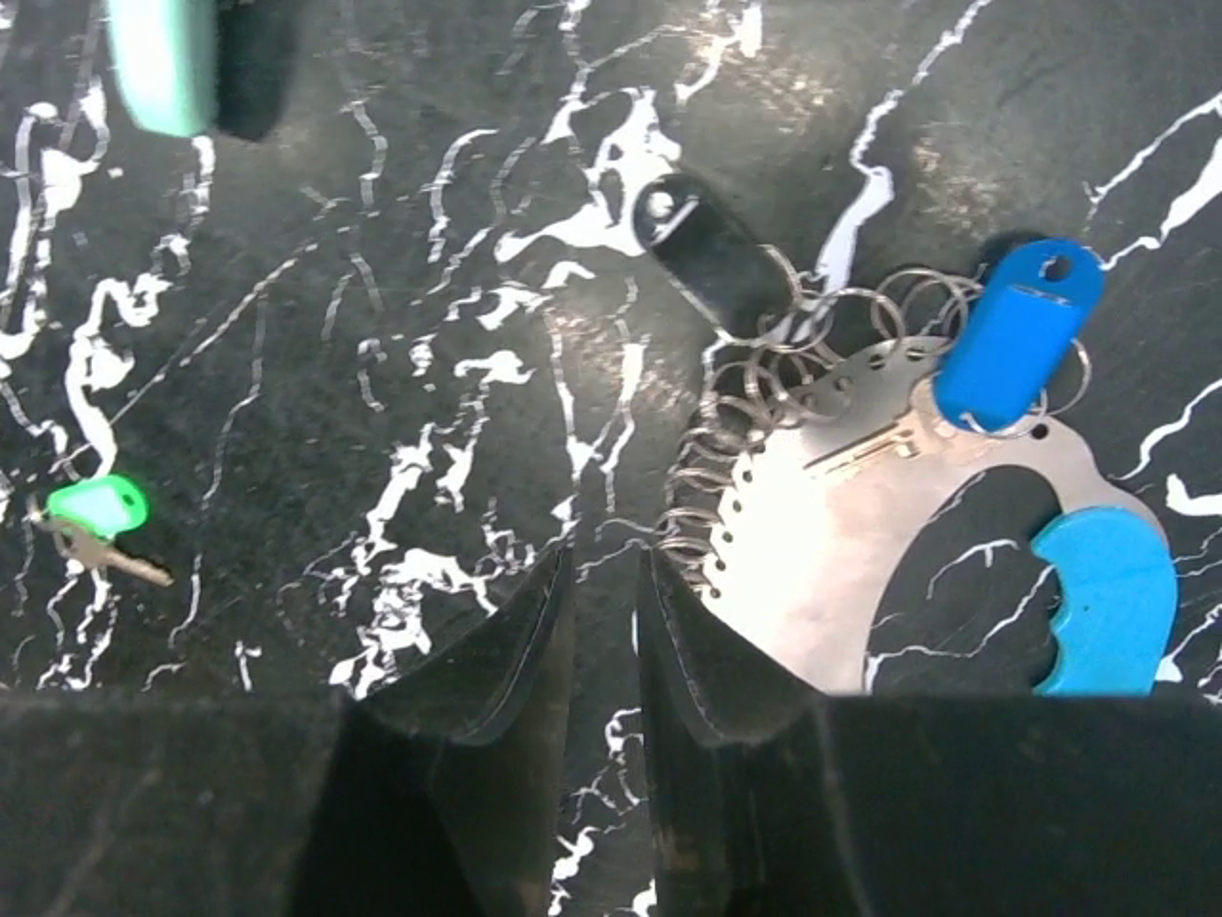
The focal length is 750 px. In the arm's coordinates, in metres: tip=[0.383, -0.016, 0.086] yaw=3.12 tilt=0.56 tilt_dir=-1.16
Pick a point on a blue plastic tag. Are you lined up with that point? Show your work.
Blue plastic tag: at (1041, 295)
Where the gripper would land: (672, 446)
Error right in the picture ≈ 0.084 m
Error up in the picture ≈ 0.049 m
Picture right, in the arm's axes = (cos(yaw), sin(yaw)) = (cos(3.12), sin(3.12)) = (-1.000, 0.022)
Picture up, in the arm's axes = (-sin(yaw), cos(yaw)) = (-0.022, -1.000)
Move = error right · picture right + error up · picture up = 0.084 · (-1.000, 0.022) + 0.049 · (-0.022, -1.000) = (-0.085, -0.047) m
Goal = tip + move = (0.383, -0.016) + (-0.085, -0.047) = (0.298, -0.063) m
Length of the move = √((-0.085)² + (-0.047)²) = 0.097 m
Lined up (within 0.02 m)? 0.097 ≥ 0.02, so no
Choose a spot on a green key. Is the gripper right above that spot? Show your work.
Green key: at (107, 505)
Where the gripper would land: (672, 446)
Error right in the picture ≈ -0.218 m
Error up in the picture ≈ -0.044 m
Picture right, in the arm's axes = (cos(yaw), sin(yaw)) = (cos(3.12), sin(3.12)) = (-1.000, 0.022)
Picture up, in the arm's axes = (-sin(yaw), cos(yaw)) = (-0.022, -1.000)
Move = error right · picture right + error up · picture up = -0.218 · (-1.000, 0.022) + (-0.044) · (-0.022, -1.000) = (0.219, 0.039) m
Goal = tip + move = (0.383, -0.016) + (0.219, 0.039) = (0.602, 0.023) m
Length of the move = √(0.219² + 0.039²) = 0.222 m
Lined up (within 0.02 m)? 0.222 ≥ 0.02, so no
